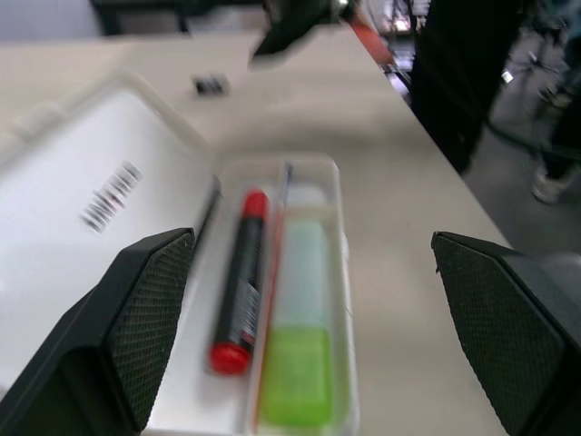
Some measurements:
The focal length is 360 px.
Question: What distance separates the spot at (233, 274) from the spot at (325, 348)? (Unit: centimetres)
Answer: Straight line: 6.0 cm.

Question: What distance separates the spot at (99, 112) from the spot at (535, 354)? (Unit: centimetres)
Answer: Straight line: 22.1 cm.

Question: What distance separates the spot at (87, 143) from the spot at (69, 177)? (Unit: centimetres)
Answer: Straight line: 2.6 cm.

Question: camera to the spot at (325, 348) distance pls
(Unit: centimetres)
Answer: Close to 15.1 cm.

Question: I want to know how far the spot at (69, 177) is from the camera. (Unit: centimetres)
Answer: The spot at (69, 177) sits about 16.7 cm away.

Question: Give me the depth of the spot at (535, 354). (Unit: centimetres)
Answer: Maybe 6.1 cm.

